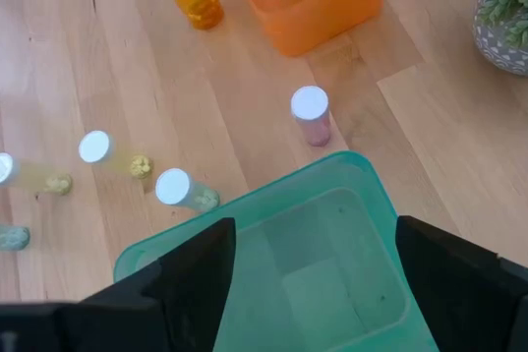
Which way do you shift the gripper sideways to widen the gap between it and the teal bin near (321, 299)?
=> left
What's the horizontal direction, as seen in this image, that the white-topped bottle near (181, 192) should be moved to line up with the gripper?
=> right
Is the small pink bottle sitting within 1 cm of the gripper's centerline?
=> no
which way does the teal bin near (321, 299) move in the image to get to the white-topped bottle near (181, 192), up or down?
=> up
